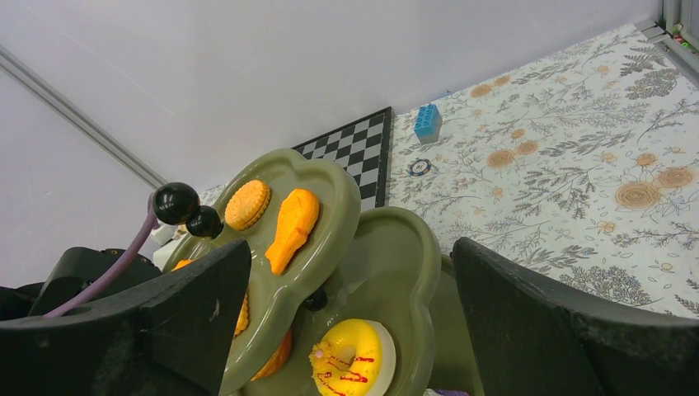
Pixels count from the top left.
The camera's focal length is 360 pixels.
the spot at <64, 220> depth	80.7 centimeters
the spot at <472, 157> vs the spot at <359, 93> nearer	the spot at <472, 157>
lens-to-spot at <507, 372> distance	9.8 centimeters
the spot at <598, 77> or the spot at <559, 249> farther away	the spot at <598, 77>
